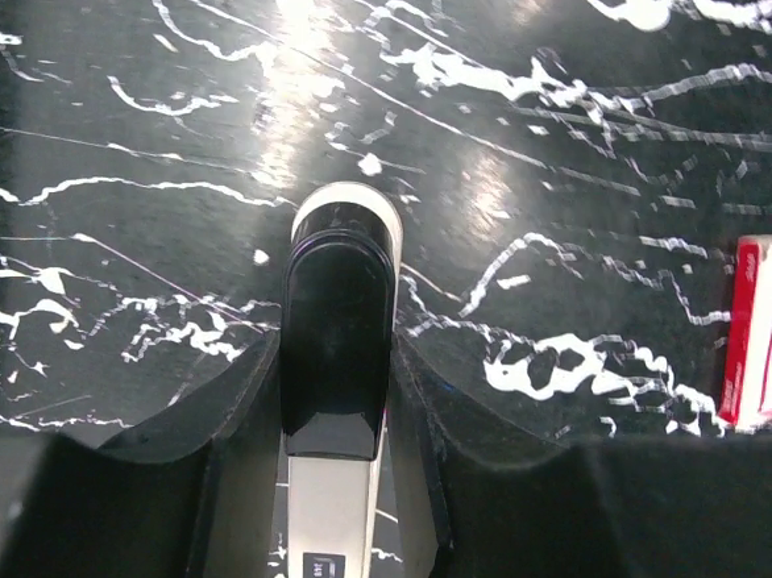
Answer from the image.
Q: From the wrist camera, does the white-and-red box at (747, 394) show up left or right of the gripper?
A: Going by the photo, right.
